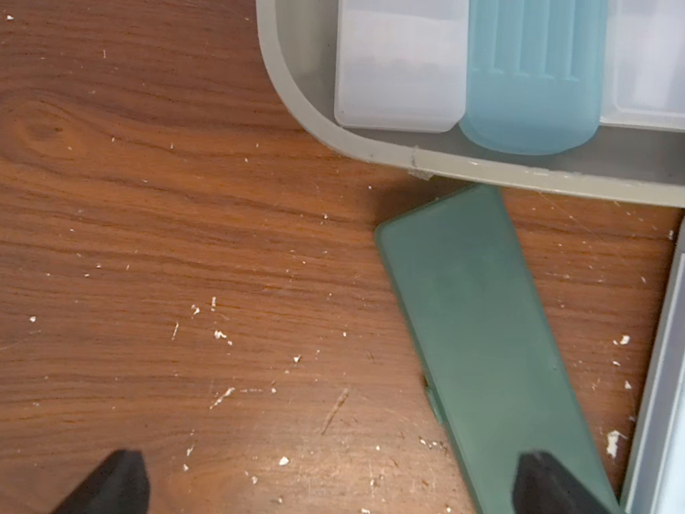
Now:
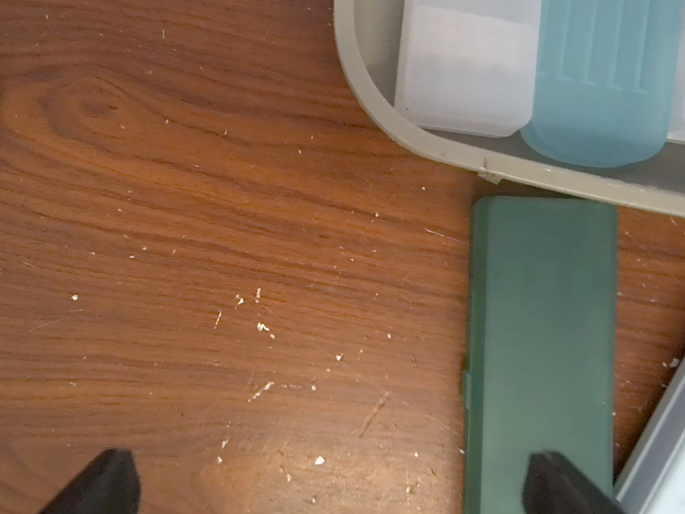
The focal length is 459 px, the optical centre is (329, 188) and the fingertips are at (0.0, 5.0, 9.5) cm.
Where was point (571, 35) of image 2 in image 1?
[501, 28]
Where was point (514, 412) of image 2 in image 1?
[468, 400]
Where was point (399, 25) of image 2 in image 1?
[335, 30]
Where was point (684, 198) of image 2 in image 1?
[610, 182]
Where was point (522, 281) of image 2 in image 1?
[436, 281]
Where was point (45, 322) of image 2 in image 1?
[5, 346]
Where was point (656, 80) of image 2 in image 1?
[586, 67]
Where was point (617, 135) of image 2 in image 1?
[551, 123]
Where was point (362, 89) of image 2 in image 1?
[289, 97]
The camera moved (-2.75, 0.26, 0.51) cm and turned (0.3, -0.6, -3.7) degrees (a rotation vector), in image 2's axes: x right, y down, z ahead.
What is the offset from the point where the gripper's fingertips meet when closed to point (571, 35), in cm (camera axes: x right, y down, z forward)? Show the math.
Match in image 1: (501, 28)
Lens distortion: small
Without the rotation = (501, 28) rotated by (-0.3, 0.6, 3.7) degrees = (516, 42)
Parallax in x = 516 - 571 = -55 px
Pixels from centre = 516 - 329 = 187 px
Depth = (focal length * move right - pixels from centre * move ahead) / parallax = (459 * (-2.75) - 187 * 0.51) / (-55) = (-1262.25 - 95.37) / (-55) = -1357.62 / (-55) = 24.7 cm
Right of the camera ~ 13.0 cm
Down from the camera ~ -7.7 cm
From the fingertips = (right, down, depth) - fingertips = (13.0, -7.7, 24.7) - (0.0, 5.0, 9.5) = (13.0, -12.7, 15.2) cm
Would closing now pinch that exact spot? no
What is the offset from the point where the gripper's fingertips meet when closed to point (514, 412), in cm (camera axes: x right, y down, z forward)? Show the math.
Match in image 1: (468, 400)
Lens distortion: small
Without the rotation = (468, 400) rotated by (-0.3, 0.6, 3.7) degrees = (459, 412)
Parallax in x = 459 - 514 = -55 px
Pixels from centre = 459 - 329 = 130 px
Depth = (focal length * move right - pixels from centre * move ahead) / parallax = (459 * (-2.75) - 130 * 0.51) / (-55) = (-1262.25 - 66.3) / (-55) = -1328.55 / (-55) = 24.2 cm
Right of the camera ~ 9.7 cm
Down from the camera ~ 11.0 cm
From the fingertips = (right, down, depth) - fingertips = (9.7, 11.0, 24.2) - (0.0, 5.0, 9.5) = (9.7, 6.0, 14.7) cm
Would closing now pinch that exact spot? no
